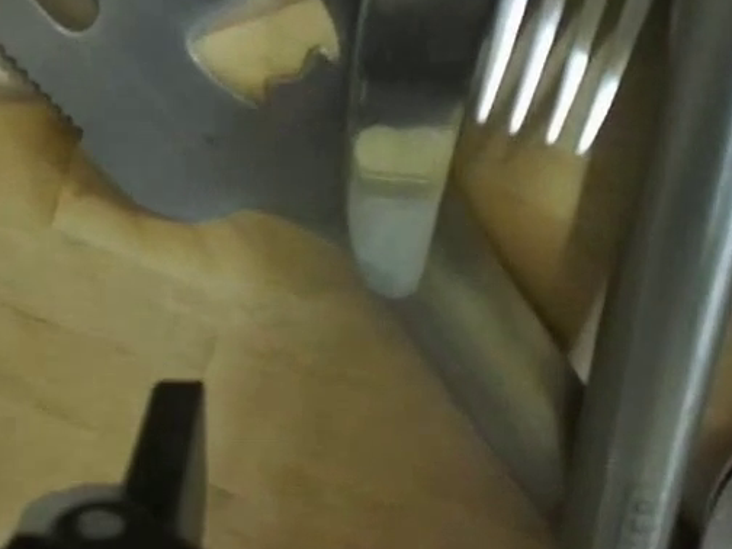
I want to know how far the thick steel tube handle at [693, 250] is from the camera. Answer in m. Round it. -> It's 0.19 m away.
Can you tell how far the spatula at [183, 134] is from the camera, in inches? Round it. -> About 8 in.
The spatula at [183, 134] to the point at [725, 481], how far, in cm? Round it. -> It comes to 13 cm.
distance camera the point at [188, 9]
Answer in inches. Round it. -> Looks like 8 in.
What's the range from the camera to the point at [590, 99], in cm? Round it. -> Looks like 19 cm.
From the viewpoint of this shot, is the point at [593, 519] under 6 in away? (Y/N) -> N
